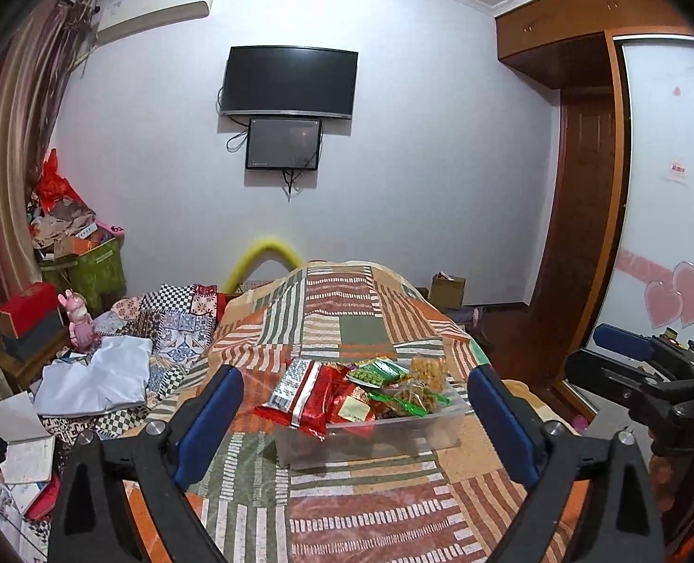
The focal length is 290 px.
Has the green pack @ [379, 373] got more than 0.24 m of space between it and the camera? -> yep
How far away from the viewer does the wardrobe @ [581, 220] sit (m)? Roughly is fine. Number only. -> 1.6
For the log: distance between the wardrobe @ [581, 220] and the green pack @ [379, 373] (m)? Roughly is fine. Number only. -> 2.2
